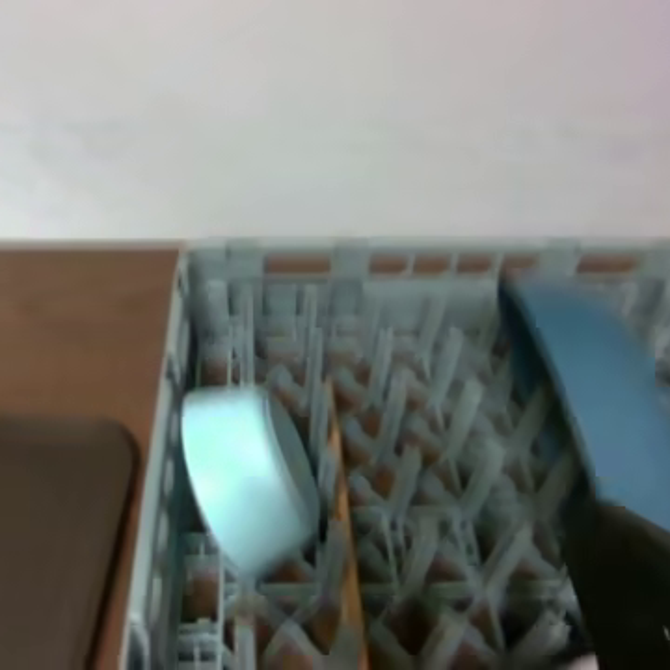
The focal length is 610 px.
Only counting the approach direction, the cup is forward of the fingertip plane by 20.2 cm.
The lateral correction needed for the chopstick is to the right.
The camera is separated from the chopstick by 7.1 cm.
